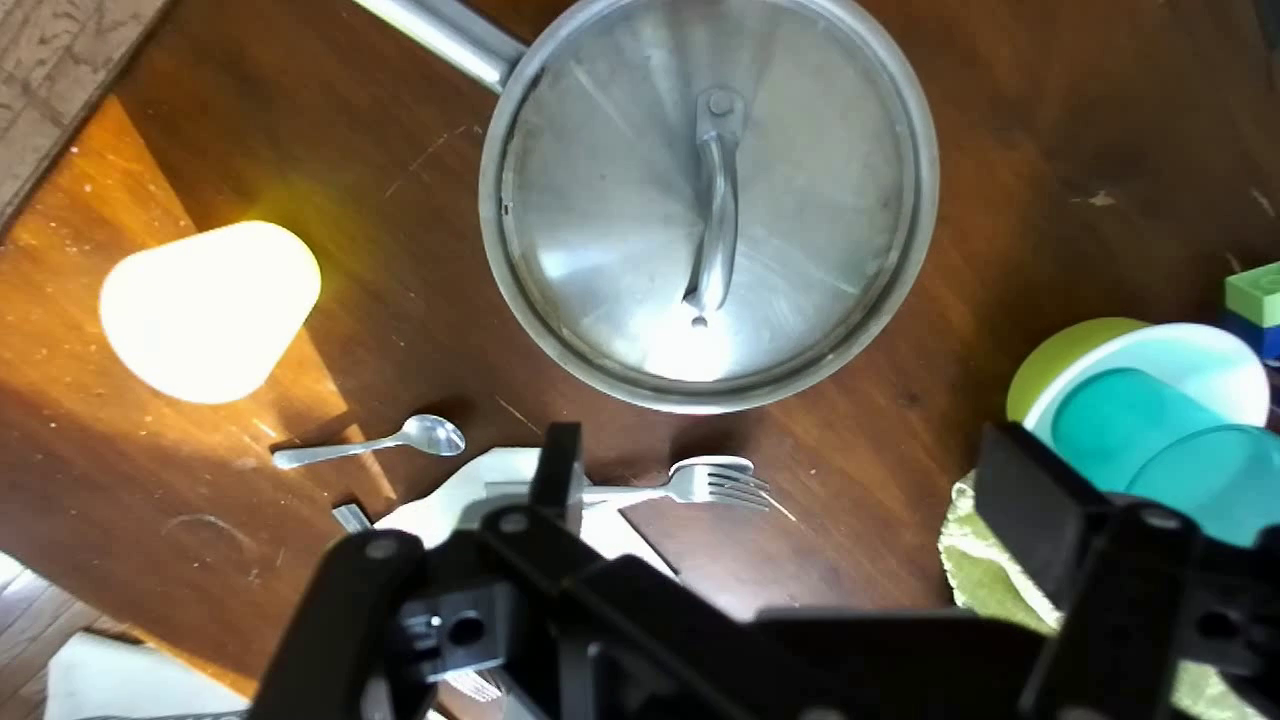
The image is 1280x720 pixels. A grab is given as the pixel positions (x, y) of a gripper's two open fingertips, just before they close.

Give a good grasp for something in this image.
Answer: [[674, 201], [758, 203]]

